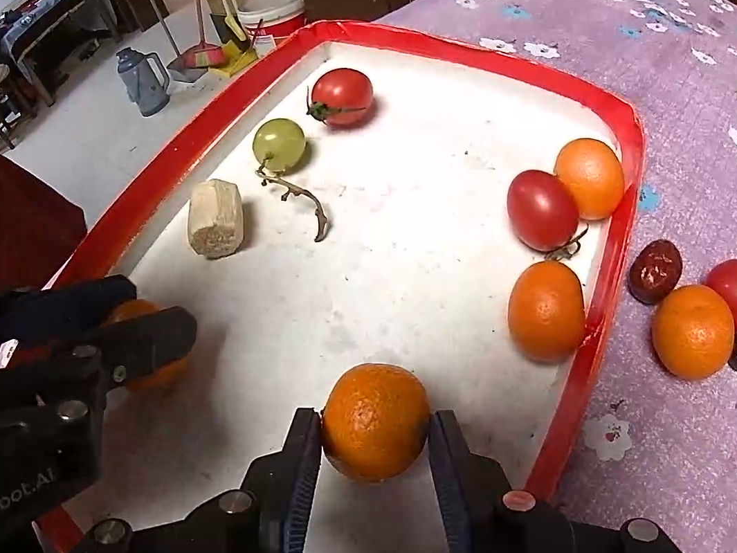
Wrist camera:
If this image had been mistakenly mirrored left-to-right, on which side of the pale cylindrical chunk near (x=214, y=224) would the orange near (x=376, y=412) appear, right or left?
left
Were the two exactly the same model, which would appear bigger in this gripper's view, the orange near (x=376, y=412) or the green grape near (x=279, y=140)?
the orange
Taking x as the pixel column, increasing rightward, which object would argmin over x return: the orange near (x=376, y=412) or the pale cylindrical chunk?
the pale cylindrical chunk
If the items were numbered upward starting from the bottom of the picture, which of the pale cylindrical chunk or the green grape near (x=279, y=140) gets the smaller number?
the pale cylindrical chunk
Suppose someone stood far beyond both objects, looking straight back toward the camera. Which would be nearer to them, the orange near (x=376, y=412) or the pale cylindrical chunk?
the pale cylindrical chunk
